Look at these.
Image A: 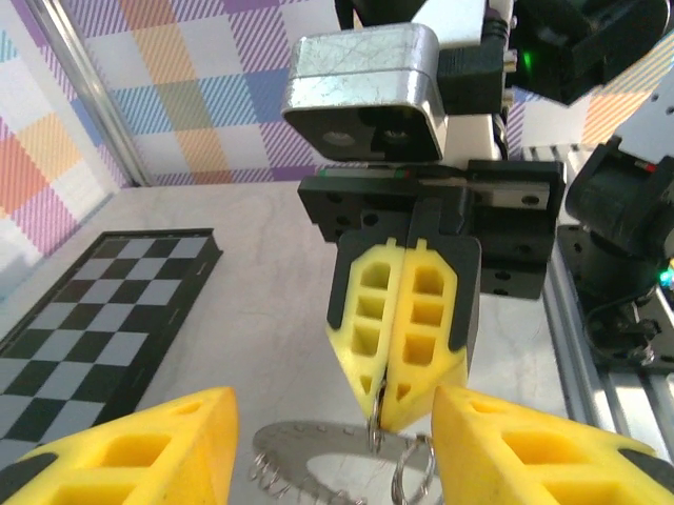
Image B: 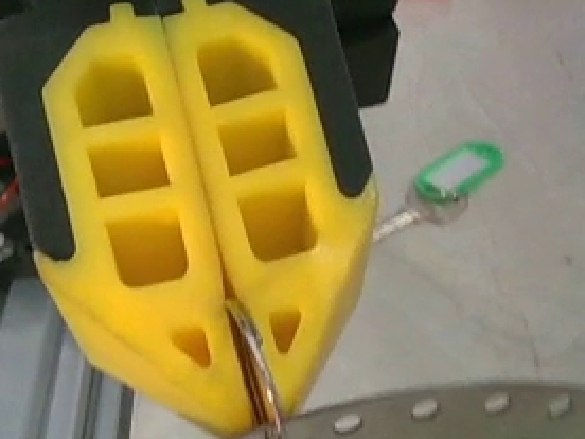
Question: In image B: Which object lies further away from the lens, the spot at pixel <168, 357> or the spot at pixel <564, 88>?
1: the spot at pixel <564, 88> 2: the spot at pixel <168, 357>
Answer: 1

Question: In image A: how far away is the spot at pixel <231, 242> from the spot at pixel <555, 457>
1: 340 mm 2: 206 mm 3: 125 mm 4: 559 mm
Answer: 4

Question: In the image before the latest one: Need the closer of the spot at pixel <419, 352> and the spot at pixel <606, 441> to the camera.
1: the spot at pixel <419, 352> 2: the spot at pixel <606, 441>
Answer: 2

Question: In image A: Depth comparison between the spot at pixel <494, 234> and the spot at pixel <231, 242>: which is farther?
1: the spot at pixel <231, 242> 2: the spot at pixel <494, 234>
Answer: 1

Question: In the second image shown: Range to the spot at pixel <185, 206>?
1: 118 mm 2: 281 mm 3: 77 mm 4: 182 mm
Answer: 1

